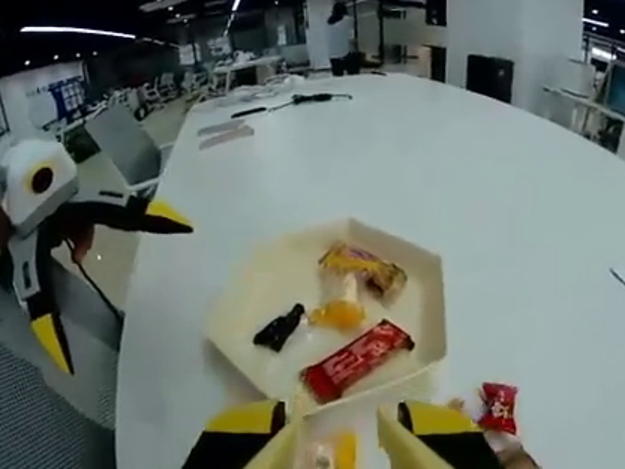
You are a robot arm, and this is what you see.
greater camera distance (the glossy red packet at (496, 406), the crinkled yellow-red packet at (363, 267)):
the crinkled yellow-red packet
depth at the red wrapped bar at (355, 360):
22.2cm
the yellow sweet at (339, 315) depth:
26.2cm
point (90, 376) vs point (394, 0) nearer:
point (90, 376)
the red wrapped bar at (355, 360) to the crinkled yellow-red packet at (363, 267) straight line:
9.4cm
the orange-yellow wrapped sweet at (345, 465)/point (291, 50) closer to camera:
the orange-yellow wrapped sweet at (345, 465)
